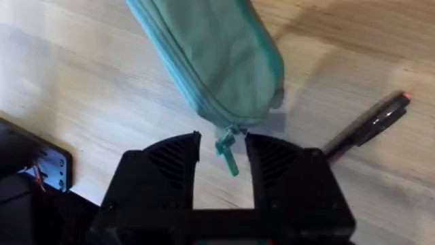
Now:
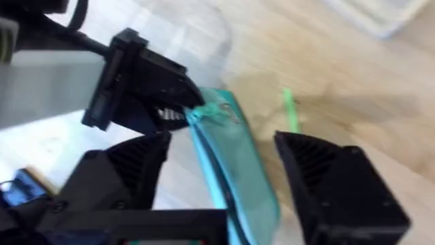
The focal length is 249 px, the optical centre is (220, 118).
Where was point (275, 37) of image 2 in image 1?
out of view
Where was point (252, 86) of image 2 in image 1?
out of view
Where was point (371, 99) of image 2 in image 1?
out of view
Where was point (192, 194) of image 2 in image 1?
[156, 70]
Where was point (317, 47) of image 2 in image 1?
out of view
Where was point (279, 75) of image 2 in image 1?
out of view
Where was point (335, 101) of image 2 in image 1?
out of view
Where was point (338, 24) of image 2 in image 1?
out of view
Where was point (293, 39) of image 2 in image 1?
out of view
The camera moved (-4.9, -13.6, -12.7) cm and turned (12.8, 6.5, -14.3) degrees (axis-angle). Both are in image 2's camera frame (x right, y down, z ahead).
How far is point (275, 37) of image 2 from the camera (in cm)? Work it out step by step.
In image 1: out of view, so can't triangulate
Estimated depth ≈ 36.4 cm
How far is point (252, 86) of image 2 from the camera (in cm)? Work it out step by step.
In image 1: out of view, so can't triangulate
Estimated depth ≈ 37.5 cm
